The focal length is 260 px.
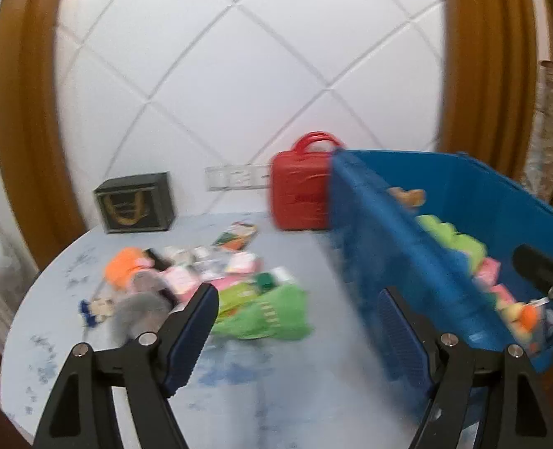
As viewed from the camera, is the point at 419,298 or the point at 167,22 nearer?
the point at 419,298

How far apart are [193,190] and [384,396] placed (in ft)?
2.720

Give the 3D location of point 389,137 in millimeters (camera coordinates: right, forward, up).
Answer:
(396, 796, 307)

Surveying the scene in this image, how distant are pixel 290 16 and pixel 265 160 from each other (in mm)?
492

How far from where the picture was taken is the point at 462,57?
1.759 feet

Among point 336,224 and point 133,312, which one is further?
point 336,224

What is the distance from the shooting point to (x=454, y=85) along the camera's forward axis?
60.2 cm

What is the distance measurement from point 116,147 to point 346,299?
0.899 meters

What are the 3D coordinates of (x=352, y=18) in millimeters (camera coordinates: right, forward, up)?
(225, 583, 654)

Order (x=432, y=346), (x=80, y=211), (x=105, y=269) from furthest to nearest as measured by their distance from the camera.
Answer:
(x=80, y=211), (x=105, y=269), (x=432, y=346)

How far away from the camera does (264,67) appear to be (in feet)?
2.215

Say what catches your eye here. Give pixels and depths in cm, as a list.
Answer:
- back wall [235,65]: 66.6 cm
- white outlet strip [235,178]: 85.3 cm
- table [276,387]: 37.8 cm
- case [299,193]: 71.9 cm
- box [136,203]: 75.3 cm

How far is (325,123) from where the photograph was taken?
2.536 ft

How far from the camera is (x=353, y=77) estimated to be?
69.2 centimetres

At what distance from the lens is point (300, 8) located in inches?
22.48

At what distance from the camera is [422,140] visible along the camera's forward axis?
799mm

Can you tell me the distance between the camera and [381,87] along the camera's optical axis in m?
0.705

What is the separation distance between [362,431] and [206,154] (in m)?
0.851
